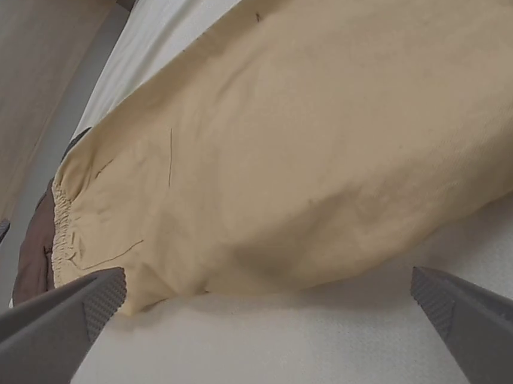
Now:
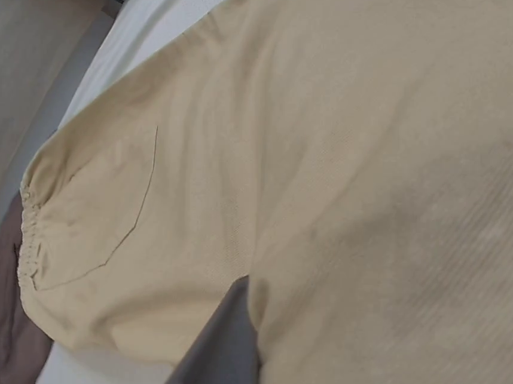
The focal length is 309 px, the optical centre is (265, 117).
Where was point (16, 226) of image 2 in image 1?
[47, 222]
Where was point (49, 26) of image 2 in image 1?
[65, 21]
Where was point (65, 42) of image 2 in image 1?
[82, 37]
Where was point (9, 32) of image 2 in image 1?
[26, 29]
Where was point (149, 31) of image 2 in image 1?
[166, 36]
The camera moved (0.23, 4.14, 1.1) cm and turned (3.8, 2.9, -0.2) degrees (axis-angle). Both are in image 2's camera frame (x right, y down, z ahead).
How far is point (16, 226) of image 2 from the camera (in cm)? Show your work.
In image 1: (47, 222)
Lens distortion: too large to triangulate
Depth ≈ 39.4 cm
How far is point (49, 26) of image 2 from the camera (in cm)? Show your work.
In image 1: (65, 21)
Lens distortion: too large to triangulate
Depth ≈ 97.2 cm
